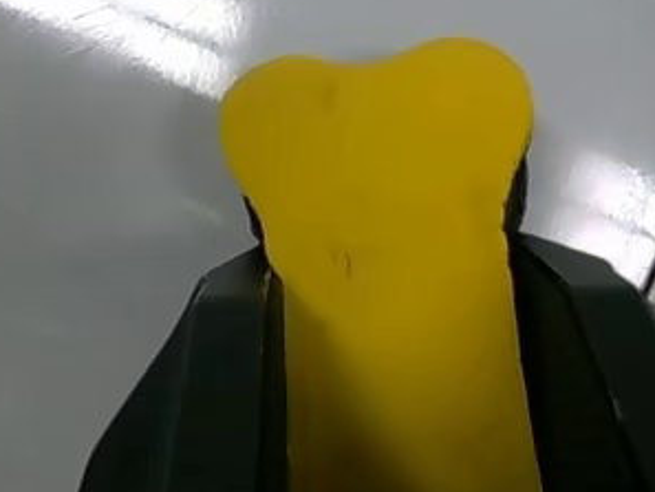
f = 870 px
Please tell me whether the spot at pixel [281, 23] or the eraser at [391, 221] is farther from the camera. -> The spot at pixel [281, 23].
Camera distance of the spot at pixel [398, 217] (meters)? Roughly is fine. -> 0.09 m.
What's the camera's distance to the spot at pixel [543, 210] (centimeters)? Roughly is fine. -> 11 cm.
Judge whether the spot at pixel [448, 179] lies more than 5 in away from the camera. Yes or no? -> No.
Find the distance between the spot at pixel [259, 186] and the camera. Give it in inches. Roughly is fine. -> 4 in.
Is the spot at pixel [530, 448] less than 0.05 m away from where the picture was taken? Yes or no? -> No.
